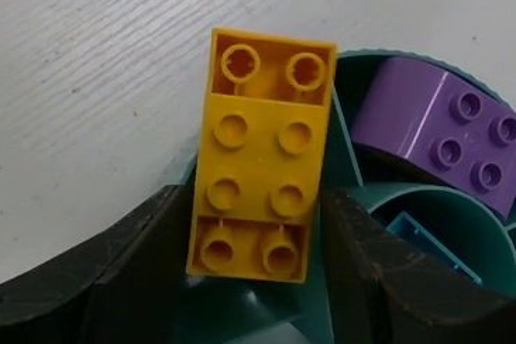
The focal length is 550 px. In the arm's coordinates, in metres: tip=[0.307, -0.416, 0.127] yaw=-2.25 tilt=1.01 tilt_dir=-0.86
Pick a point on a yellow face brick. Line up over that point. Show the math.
Yellow face brick: pixel (265, 112)
Spot straight below the gripper: (250, 197)
Offset right in the image ≈ 0.000 m
Offset up in the image ≈ 0.021 m
Image right, in the arm's axes = (cos(yaw), sin(yaw)) = (cos(-2.25), sin(-2.25)) = (-0.628, -0.778)
Image up, in the arm's axes = (-sin(yaw), cos(yaw)) = (0.778, -0.628)
Move = offset right × image right + offset up × image up = 0.000 × (-0.628, -0.778) + 0.021 × (0.778, -0.628) = (0.016, -0.013) m
Target = tip + move = (0.307, -0.416) + (0.016, -0.013) = (0.323, -0.429) m
Distance to move = √(0.016² + (-0.013)²) = 0.021 m
Lined up before moving (within 0.02 m)? 0.021 ≥ 0.02, so no
